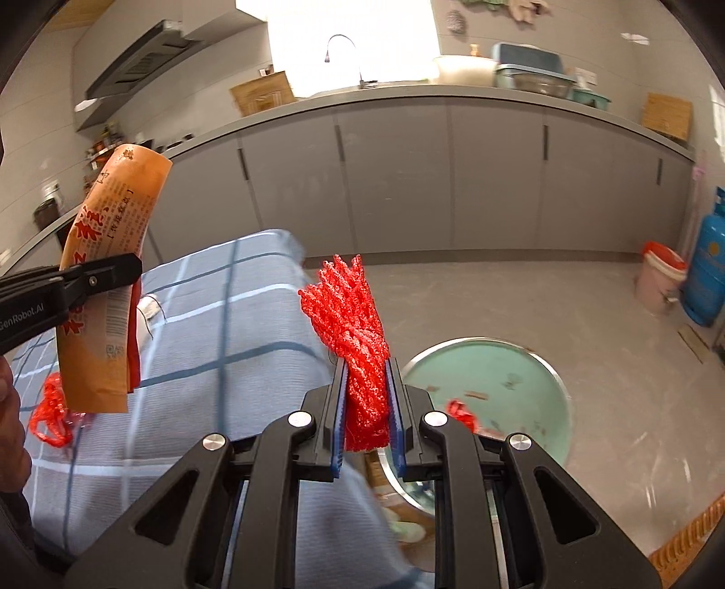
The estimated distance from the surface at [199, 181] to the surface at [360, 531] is 142.3 cm.
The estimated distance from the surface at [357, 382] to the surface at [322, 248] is 119.0 cm.
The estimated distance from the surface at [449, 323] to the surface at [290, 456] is 93.5 cm.
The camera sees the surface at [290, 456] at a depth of 6.2 cm.
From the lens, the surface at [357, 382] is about 10.8 cm away.
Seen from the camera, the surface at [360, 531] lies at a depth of 12.1 cm.
